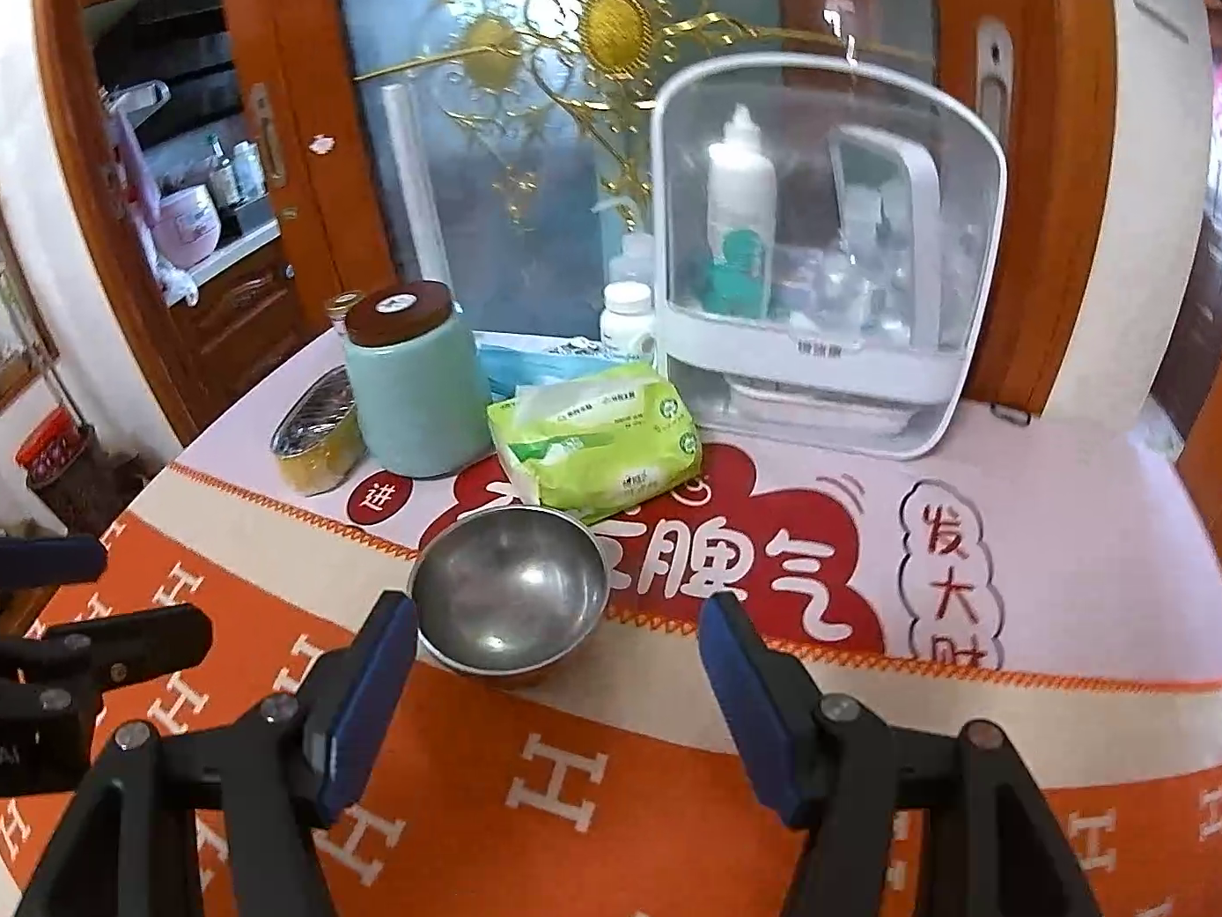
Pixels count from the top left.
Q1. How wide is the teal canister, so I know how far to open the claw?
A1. Around 10.1 cm across.

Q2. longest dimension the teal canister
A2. Roughly 15.7 cm.

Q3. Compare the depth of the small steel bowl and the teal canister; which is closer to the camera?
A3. That would be the small steel bowl.

